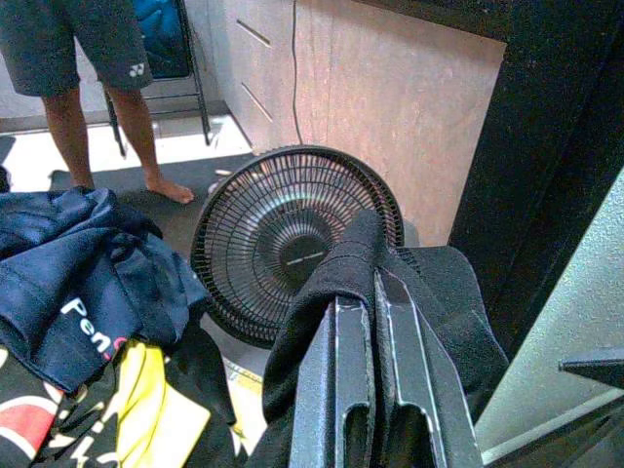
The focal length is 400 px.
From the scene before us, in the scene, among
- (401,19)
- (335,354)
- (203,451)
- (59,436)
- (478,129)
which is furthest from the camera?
(401,19)

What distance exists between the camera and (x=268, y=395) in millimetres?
110

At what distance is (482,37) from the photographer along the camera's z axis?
0.48m

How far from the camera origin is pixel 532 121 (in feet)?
1.21

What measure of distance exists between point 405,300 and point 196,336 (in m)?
0.34

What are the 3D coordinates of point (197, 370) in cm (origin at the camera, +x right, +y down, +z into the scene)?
(-10.2, 11.8, 34.1)

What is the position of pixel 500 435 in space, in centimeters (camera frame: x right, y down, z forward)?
(32.0, 35.0, 69.1)

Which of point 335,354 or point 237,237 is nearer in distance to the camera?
point 335,354

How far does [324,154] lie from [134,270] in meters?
0.32

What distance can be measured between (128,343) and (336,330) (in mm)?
267

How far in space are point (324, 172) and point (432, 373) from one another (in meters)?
0.53

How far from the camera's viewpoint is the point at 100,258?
311 millimetres

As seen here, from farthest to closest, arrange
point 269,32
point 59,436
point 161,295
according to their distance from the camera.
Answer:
point 269,32 → point 161,295 → point 59,436

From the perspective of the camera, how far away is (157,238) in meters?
0.44

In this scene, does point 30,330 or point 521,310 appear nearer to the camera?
point 30,330

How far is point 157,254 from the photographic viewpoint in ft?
1.42

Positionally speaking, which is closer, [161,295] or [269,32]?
[161,295]

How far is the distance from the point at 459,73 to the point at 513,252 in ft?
0.83

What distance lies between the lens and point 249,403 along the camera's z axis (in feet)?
1.23

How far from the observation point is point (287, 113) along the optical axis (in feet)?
3.83

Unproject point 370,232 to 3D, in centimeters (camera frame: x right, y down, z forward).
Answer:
(1.8, 0.0, 12.8)

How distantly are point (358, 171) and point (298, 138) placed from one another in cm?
57.2

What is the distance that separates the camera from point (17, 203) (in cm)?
31.6
